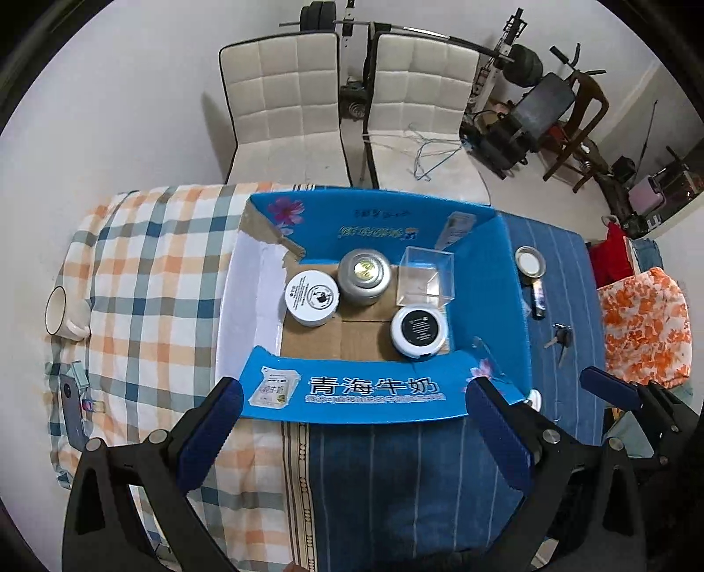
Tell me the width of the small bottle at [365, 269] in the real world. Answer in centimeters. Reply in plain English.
The small bottle at [365, 269] has a width of 7 centimeters.

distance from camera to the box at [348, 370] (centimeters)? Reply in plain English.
Along the camera's viewing axis, the box at [348, 370] is 32 centimeters out.

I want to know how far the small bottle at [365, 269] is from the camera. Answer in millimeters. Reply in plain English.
The small bottle at [365, 269] sits 330 millimeters from the camera.

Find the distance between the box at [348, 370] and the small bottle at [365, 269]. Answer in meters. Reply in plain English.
distance from the box at [348, 370] to the small bottle at [365, 269] is roughly 0.13 meters

